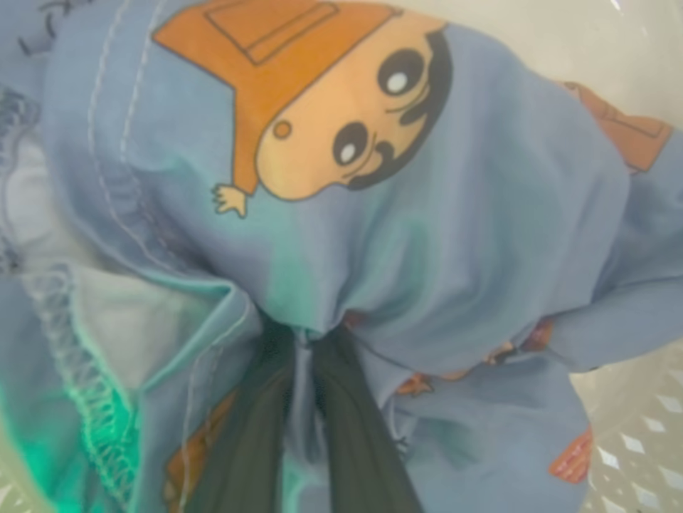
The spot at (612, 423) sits 12.5 centimetres from the camera.
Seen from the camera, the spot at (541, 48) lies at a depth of 9.8 centimetres.
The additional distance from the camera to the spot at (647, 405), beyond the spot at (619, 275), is 2.6 centimetres.
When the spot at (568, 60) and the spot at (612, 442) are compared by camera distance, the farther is the spot at (612, 442).
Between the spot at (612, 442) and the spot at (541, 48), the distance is 12.8 centimetres.
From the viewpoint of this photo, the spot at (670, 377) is 12.1 centimetres away.
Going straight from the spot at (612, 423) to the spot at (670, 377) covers 2.4 centimetres.
